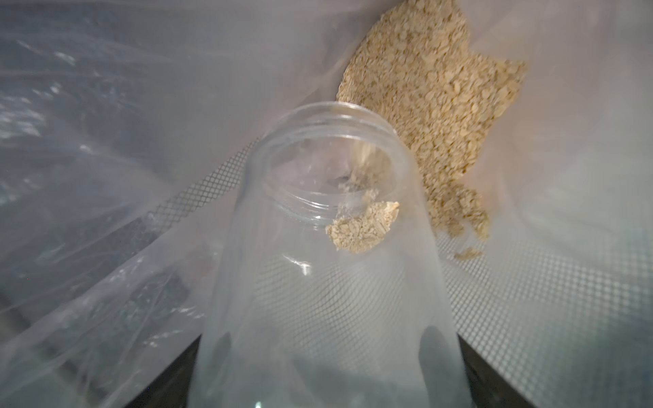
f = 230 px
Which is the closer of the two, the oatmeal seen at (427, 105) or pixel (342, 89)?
It's the oatmeal seen at (427, 105).

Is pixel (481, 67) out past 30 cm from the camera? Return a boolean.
false

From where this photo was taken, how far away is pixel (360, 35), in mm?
It's 231 mm away.

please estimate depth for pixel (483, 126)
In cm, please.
Close to 20 cm.

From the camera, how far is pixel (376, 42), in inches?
I'd estimate 9 in.

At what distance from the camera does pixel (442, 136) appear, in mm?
Maybe 205 mm.

